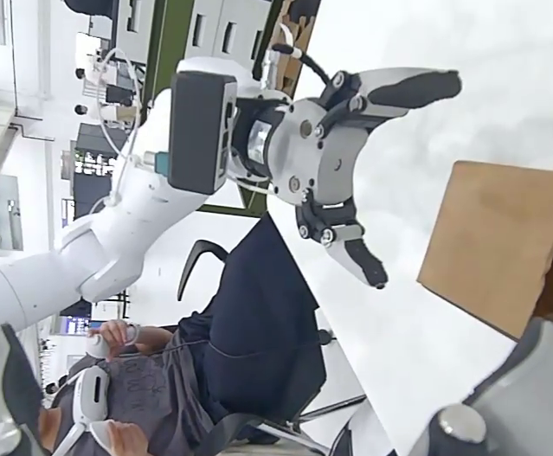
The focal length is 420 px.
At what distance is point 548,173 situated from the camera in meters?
0.205

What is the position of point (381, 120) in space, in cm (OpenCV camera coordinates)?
(6.3, -6.7, 27.5)

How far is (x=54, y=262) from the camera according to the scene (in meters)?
0.487

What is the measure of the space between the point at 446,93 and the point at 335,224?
107mm

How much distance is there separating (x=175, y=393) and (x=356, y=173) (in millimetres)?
712

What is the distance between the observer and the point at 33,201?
5.966 meters

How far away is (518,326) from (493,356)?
12.0 centimetres

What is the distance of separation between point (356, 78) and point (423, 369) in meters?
0.257

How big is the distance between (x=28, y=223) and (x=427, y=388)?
678.0 cm

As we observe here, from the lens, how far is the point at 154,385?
94.6 centimetres

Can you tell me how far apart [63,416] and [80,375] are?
0.112 meters

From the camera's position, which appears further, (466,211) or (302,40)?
(302,40)

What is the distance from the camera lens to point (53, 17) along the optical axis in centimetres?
600.9

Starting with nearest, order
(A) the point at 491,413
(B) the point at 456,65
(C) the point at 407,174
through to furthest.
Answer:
(A) the point at 491,413 < (B) the point at 456,65 < (C) the point at 407,174

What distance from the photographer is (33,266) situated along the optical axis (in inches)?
18.72

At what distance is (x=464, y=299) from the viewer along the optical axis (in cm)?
24.3

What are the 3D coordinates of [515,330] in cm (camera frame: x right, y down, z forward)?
(12.1, 5.2, 20.9)

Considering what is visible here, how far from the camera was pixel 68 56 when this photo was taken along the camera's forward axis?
639.8 centimetres

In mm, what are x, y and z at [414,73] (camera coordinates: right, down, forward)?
(72, -82, 237)

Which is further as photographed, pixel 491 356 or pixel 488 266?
pixel 491 356

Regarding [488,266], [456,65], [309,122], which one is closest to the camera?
[488,266]

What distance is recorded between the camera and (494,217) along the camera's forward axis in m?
0.232

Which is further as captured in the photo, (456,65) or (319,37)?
(319,37)
